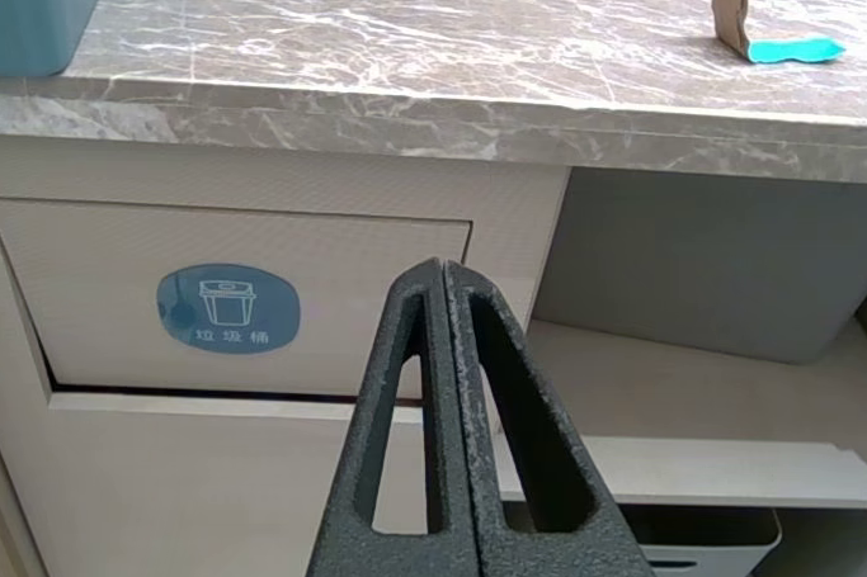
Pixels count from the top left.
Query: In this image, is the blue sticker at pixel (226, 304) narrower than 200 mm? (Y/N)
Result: Y.
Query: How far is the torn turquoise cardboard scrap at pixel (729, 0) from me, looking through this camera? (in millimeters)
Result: 467 mm, roughly.
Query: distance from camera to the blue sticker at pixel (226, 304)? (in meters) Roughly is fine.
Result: The depth is 0.59 m.
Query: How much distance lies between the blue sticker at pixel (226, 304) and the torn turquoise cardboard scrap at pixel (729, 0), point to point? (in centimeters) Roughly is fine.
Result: Best guess: 38 cm.
